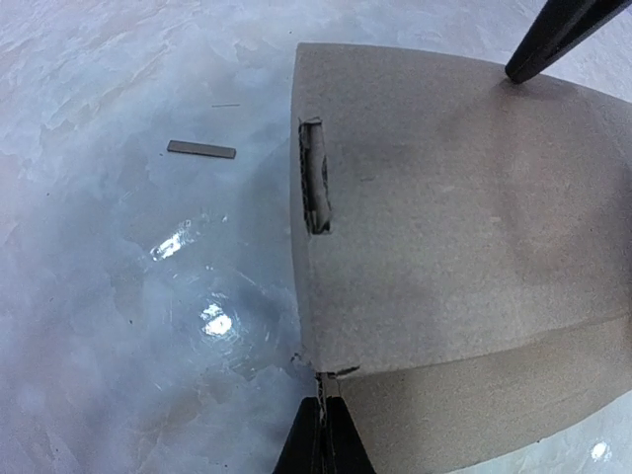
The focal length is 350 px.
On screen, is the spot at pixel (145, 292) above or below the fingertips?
above
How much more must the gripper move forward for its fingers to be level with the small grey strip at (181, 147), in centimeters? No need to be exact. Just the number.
8
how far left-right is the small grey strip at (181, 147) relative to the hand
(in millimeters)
58 left
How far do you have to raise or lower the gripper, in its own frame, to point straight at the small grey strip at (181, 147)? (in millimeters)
61 up
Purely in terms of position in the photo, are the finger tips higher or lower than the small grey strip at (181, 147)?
lower
